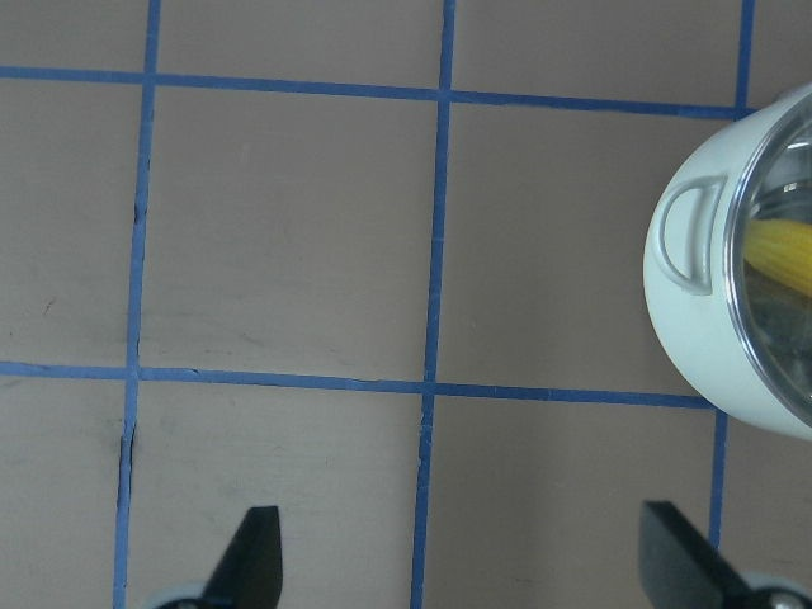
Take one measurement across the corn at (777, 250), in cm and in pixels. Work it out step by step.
Real span ~ 4.3 cm
Opposite edges: (777, 220), (777, 281)
Apparent span = 281 - 220 = 61 px
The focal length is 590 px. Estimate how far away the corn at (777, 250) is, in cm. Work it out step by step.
Depth = focal length * real span / apparent span = 590 * 4.3 / 61 = 41.6 cm
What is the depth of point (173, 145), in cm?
47.5
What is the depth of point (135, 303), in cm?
47.4
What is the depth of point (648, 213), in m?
0.478
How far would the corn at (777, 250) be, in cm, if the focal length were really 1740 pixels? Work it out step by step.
Depth = focal length * real span / apparent span = 1740 * 4.3 / 61 = 122.7 cm
